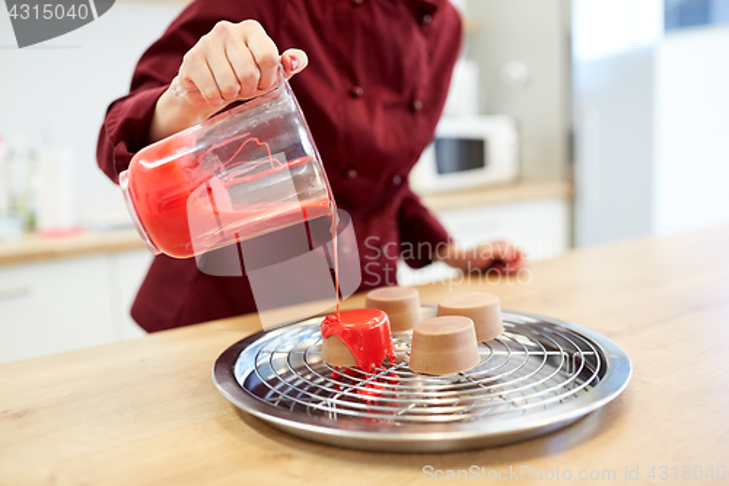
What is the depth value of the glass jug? 84.4 centimetres
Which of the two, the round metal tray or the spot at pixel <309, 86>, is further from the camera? The spot at pixel <309, 86>
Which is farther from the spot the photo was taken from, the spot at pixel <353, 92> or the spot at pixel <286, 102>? The spot at pixel <353, 92>
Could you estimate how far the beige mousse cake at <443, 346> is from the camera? 84.0 centimetres
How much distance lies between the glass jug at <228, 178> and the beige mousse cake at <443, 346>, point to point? 23.4 centimetres
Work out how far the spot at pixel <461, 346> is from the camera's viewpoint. 84.6 centimetres
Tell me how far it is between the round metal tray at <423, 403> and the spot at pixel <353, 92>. 55.0 centimetres
